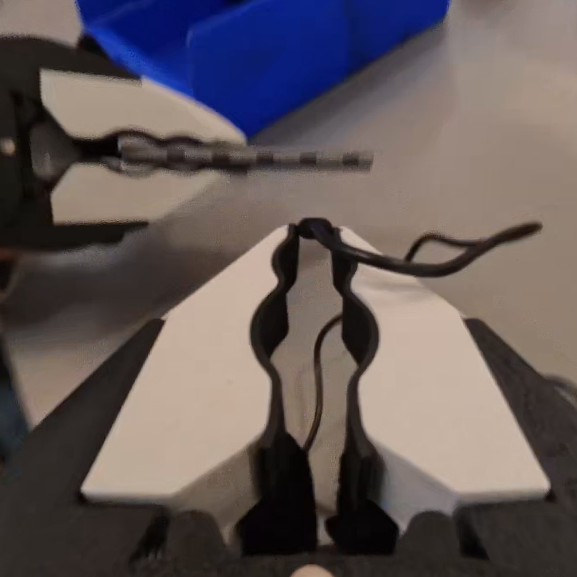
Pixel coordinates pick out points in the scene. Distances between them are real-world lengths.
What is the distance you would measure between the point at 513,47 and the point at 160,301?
365mm

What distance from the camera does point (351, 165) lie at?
0.741ft

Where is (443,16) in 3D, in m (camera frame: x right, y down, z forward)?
(0.153, -0.266, 0.433)

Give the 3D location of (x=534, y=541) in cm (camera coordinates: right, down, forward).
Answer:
(3.1, 3.2, 5.7)

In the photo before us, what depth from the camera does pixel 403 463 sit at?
0.067m

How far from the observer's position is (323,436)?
0.235 meters

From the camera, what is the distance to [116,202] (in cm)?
22.1

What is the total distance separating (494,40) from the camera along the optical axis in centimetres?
39.8

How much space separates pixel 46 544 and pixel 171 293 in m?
0.250

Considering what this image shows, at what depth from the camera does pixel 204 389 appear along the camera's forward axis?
0.081 metres

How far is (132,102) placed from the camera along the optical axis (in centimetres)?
21.4

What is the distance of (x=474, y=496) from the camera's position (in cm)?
6.2

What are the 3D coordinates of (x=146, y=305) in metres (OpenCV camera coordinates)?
(-0.090, 0.010, 0.305)

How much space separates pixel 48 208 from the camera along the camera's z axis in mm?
215
